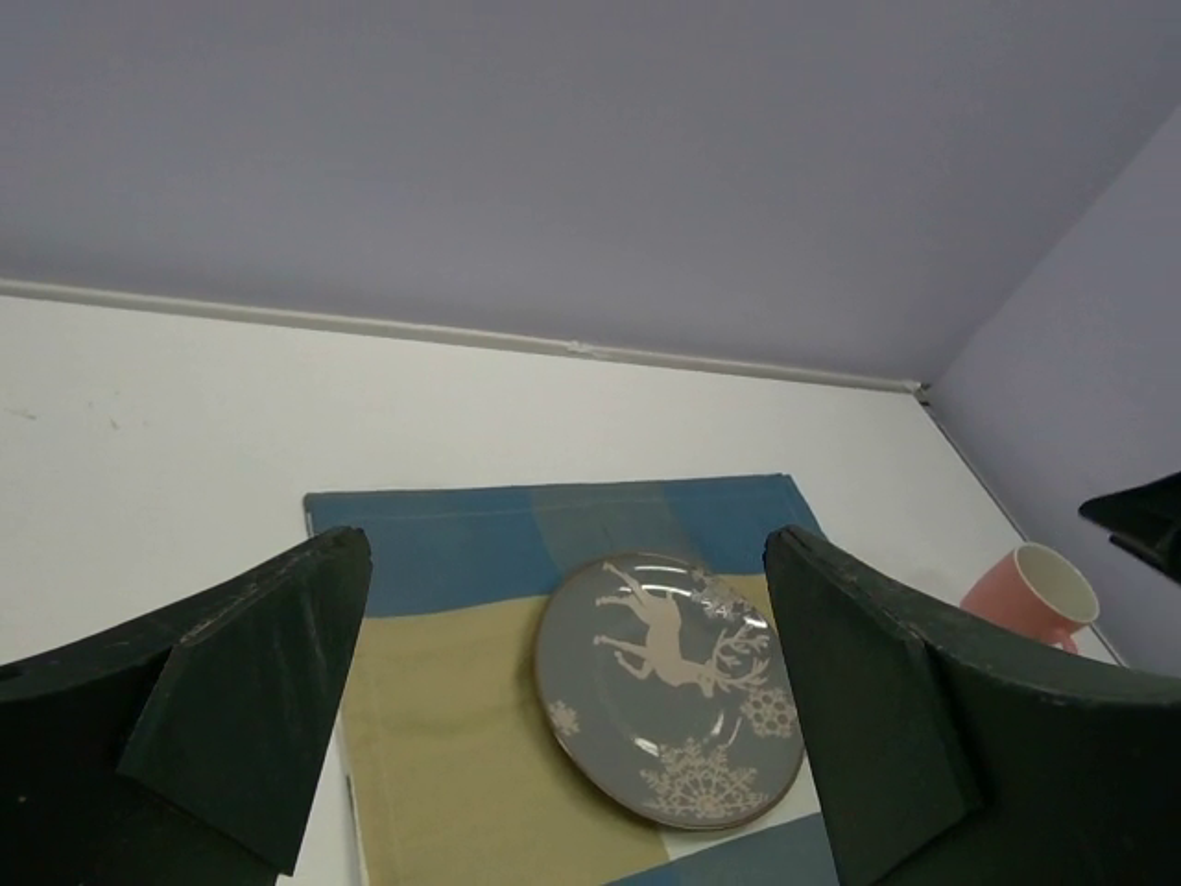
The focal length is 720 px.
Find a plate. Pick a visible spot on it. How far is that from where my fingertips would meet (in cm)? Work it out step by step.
Where the fingertips would meet: pixel (567, 532), depth ≈ 14.9 cm
Plate: pixel (661, 674), depth ≈ 53.3 cm
Forward = object depth - fingertip depth = 53.3 - 14.9 = 38.4 cm
Right of the fingertips ≈ 5.4 cm
Down from the fingertips ≈ 14.7 cm
Straight-line distance = sqrt(forward^2 + right^2 + down^2) = sqrt(38.4^2 + 5.4^2 + 14.7^2) = 41.5 cm
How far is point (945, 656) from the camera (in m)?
0.077
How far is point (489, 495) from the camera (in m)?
0.601
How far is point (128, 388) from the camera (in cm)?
55.3
